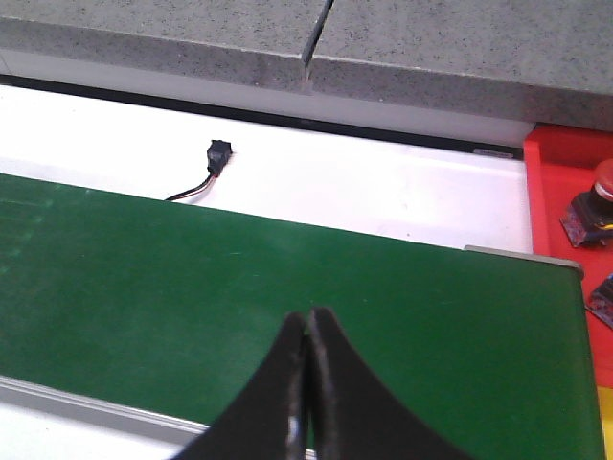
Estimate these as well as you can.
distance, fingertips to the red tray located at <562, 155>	42.7 cm
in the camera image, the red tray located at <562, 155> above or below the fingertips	Above
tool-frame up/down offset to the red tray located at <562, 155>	Down: 3.2 cm
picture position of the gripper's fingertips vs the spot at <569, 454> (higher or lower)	Higher
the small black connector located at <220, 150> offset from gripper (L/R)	Left: 8.9 cm
